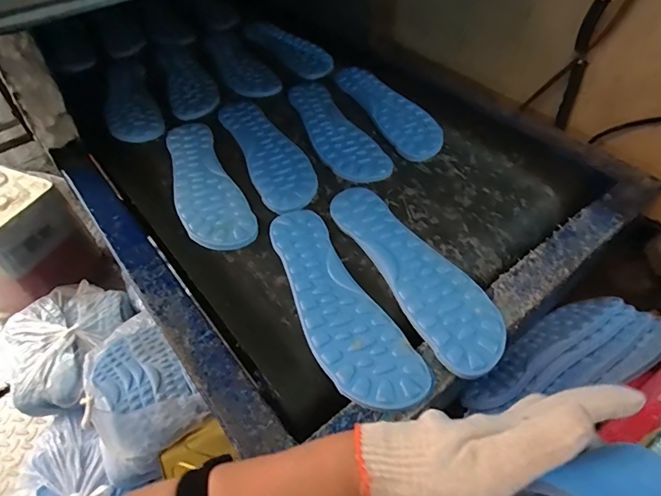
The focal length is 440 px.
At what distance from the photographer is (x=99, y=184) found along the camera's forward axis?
62.6 centimetres

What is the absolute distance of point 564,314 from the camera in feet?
1.82

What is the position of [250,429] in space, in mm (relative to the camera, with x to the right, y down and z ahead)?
(-69, 154, 371)

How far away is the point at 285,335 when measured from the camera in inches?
17.37

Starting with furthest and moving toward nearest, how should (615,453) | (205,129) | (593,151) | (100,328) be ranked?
1. (100,328)
2. (205,129)
3. (593,151)
4. (615,453)

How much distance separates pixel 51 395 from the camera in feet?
3.02

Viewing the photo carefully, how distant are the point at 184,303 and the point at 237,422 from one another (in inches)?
5.60

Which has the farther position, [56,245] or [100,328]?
[56,245]

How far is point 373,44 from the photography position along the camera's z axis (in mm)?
813

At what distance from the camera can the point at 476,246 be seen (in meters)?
0.52

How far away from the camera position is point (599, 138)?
623mm

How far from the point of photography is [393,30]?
0.79m

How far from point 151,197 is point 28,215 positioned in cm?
74.3

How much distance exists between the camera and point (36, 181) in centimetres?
113.3

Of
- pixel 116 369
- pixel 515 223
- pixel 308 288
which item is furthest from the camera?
pixel 116 369

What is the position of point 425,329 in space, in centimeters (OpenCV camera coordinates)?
(9.2, 7.9, 42.5)

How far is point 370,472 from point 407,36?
2.425 ft

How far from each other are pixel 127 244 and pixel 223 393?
0.23 meters

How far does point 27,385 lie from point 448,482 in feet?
3.27

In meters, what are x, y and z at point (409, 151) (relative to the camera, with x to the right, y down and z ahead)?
(0.111, -0.138, 0.622)

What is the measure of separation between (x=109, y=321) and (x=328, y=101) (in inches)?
29.63

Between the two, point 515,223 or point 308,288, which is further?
point 515,223

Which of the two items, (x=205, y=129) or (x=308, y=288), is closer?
(x=308, y=288)
